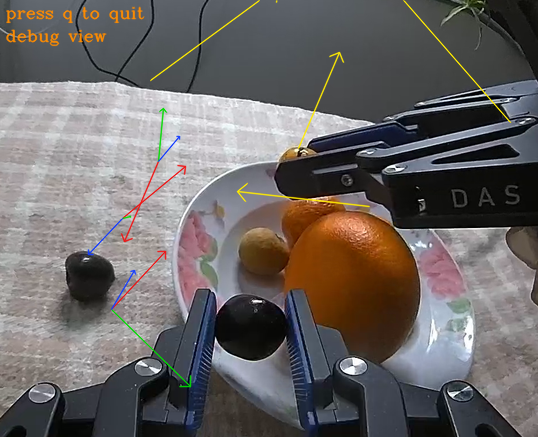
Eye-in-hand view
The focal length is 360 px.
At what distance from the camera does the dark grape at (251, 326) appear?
10.7 cm.
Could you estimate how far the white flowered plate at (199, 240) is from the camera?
17.5 cm.
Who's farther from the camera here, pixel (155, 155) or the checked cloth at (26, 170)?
Pixel (155, 155).
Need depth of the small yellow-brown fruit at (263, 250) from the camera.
18.5 cm.
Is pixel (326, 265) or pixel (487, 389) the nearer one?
Pixel (326, 265).
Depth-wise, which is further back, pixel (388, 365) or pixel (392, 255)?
Pixel (388, 365).
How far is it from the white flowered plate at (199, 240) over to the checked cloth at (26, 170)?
14.1 cm.
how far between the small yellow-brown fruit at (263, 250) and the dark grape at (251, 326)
8.0 cm.
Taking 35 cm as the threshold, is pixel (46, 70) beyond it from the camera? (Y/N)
Y.
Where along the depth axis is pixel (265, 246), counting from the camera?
18.5 cm.
